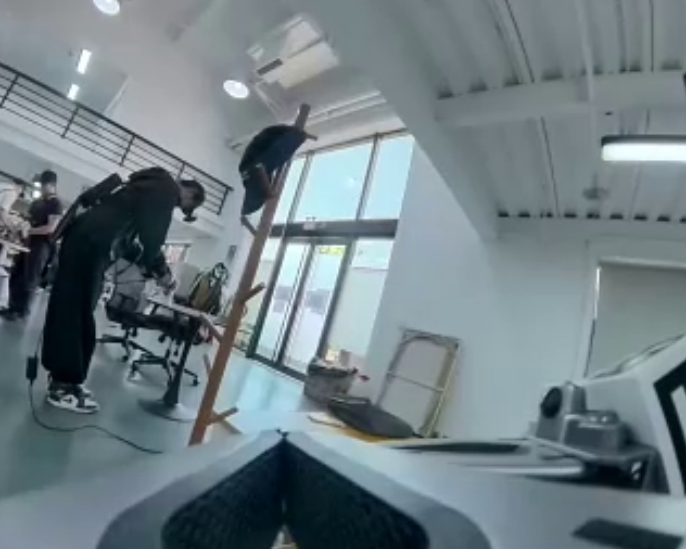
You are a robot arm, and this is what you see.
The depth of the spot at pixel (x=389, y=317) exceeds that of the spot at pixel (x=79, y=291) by 2.8 m.
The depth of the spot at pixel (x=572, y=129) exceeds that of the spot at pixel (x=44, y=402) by 0.8 m.
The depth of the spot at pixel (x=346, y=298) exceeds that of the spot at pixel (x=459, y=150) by 2.4 m.
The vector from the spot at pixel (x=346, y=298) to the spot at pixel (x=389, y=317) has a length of 1.0 m.
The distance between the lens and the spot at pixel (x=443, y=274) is 3.9 m.
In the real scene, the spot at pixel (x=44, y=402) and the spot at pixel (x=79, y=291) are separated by 0.7 m, point to point.
